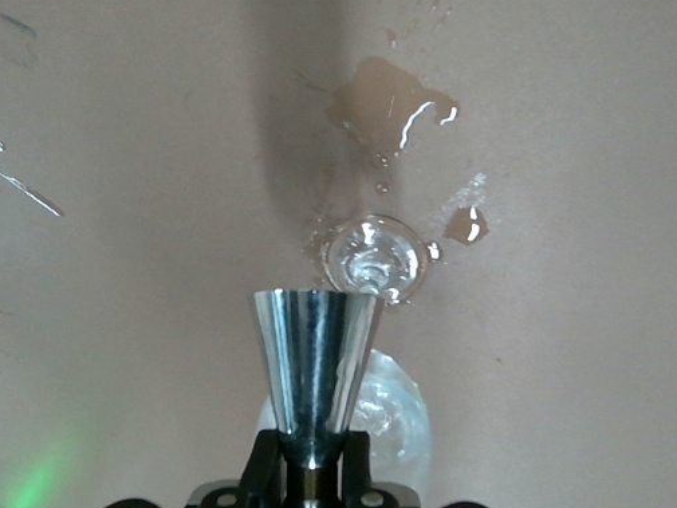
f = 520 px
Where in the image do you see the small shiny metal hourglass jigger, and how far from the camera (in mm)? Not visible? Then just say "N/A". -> (315, 375), 137 millimetres
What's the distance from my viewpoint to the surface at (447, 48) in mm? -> Looks like 266 millimetres.
